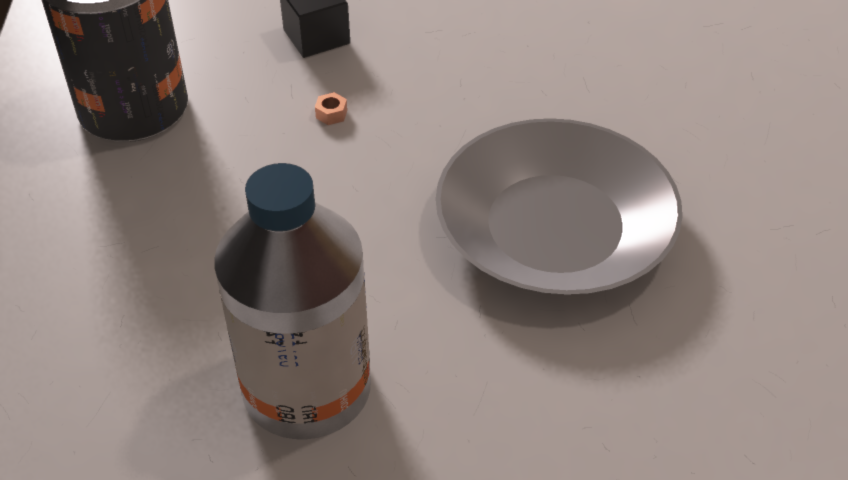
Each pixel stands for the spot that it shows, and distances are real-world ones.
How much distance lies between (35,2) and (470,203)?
0.389m

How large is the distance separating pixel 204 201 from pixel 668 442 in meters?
0.316

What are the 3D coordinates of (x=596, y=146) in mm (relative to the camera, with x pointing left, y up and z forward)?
(-109, 59, 706)

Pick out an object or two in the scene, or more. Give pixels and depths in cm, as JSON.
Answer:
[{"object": "nut", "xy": [331, 108], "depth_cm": 75.6}, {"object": "plate", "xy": [559, 206], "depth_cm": 68.8}]

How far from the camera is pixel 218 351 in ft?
2.031

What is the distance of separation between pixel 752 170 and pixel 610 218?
0.107 meters

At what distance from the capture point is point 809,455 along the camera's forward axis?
57.3 centimetres

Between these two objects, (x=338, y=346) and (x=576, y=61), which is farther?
(x=576, y=61)

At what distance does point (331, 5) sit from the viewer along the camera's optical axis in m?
0.774

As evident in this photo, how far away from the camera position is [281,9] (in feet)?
2.623

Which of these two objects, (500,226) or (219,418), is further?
(500,226)

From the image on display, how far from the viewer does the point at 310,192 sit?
0.491 metres

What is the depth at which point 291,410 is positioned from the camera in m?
0.561

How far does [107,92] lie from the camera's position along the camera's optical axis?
0.699m

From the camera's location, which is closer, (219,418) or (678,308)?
(219,418)

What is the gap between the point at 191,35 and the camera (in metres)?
0.812

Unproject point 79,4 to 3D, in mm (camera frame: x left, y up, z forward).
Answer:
(201, 138, 654)

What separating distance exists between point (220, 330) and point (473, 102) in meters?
0.245
